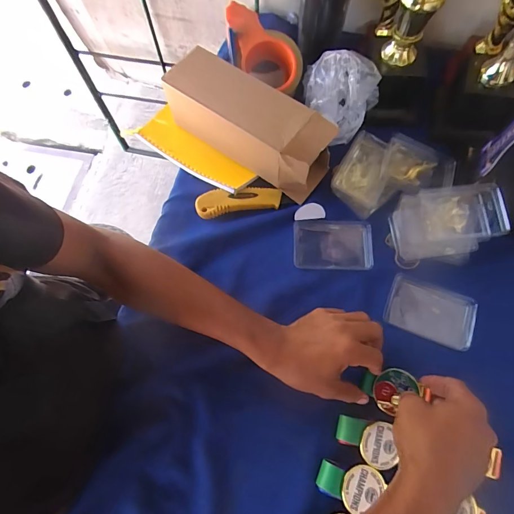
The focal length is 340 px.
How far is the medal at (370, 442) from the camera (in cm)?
38.6
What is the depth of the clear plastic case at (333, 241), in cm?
47.7
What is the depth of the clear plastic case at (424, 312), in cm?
44.5
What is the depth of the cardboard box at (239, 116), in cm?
49.1
